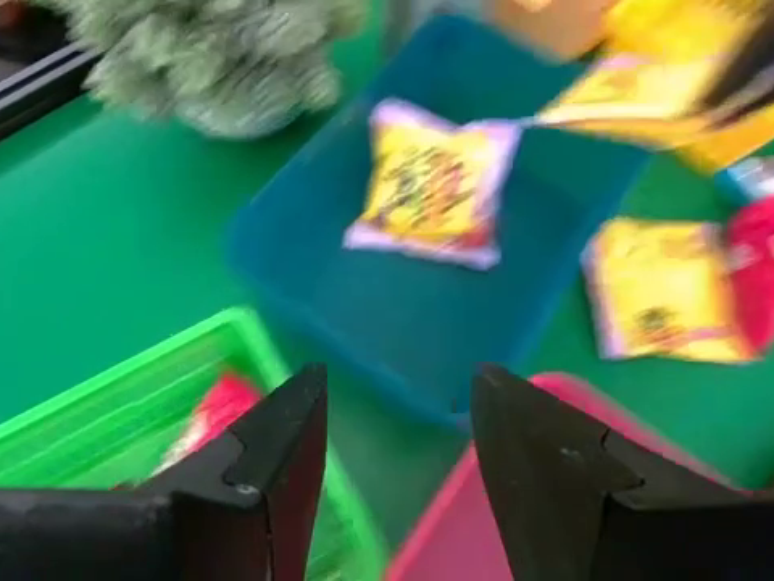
Does the right half of the photo contain more or less of the yellow wrapper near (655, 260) than the left half?
Answer:
more
Does a leftward nudge carry the yellow wrapper toward the centre or away from the centre of the image?
Answer:
toward the centre
